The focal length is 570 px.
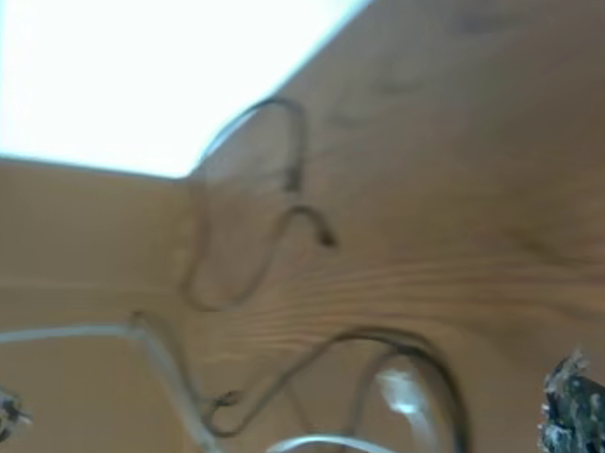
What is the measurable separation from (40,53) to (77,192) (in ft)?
1.18

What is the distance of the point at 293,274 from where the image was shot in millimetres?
676

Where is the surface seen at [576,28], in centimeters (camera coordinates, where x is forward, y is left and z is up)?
(38.5, -17.7, 12.9)

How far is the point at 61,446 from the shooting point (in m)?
0.87

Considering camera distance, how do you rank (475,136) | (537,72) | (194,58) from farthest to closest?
(194,58), (475,136), (537,72)

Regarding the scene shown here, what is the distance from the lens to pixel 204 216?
95.9 centimetres

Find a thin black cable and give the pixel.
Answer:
(405, 345)

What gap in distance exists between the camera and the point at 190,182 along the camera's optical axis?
3.412ft

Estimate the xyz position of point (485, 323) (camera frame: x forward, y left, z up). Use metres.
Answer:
(0.426, -0.133, -0.071)

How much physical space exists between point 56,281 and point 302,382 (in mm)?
513

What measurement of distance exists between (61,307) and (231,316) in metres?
0.32

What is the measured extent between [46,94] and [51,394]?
1.567 feet

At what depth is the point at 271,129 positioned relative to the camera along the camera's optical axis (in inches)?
30.28

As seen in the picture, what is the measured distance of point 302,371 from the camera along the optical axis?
0.64m

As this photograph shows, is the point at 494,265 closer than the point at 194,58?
Yes

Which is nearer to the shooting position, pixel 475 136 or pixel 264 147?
pixel 475 136

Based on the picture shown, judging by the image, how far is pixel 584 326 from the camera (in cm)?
36.1

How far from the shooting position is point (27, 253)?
35.88 inches
